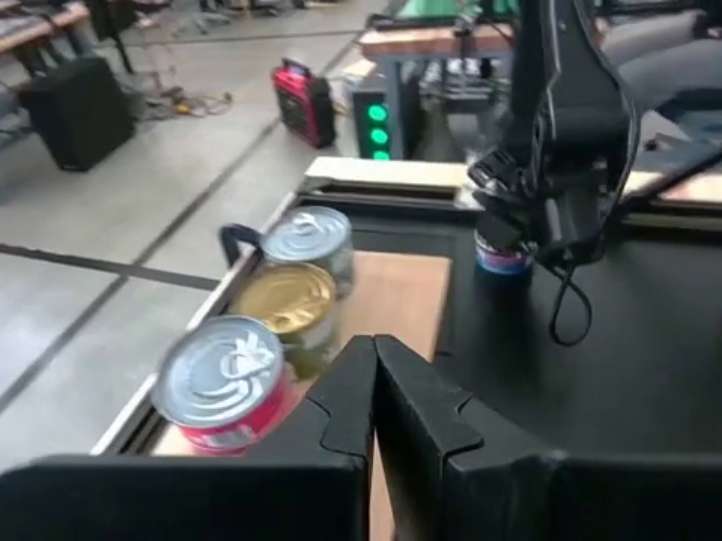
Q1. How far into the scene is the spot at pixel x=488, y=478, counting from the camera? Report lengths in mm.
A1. 50 millimeters

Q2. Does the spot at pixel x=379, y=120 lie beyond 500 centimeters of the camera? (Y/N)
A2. N

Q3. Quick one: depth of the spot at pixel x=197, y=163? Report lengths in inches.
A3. 122 inches

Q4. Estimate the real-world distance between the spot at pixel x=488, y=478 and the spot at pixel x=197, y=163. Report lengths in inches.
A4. 130 inches

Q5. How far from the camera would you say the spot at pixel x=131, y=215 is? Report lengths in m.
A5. 2.68 meters

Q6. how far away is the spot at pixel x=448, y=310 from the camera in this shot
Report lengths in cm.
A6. 67 centimeters

